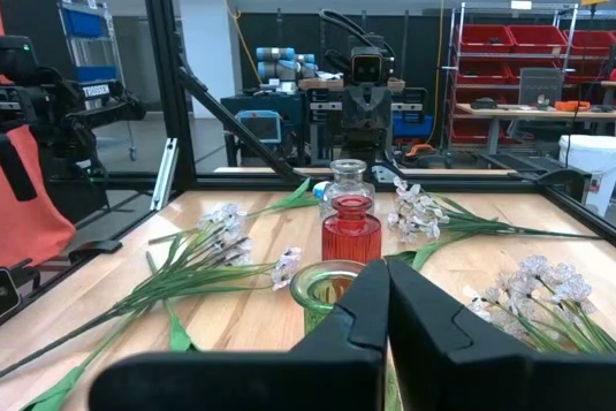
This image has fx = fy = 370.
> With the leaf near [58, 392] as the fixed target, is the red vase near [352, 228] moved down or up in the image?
down
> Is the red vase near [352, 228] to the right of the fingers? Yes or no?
No
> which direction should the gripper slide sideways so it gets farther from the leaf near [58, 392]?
right
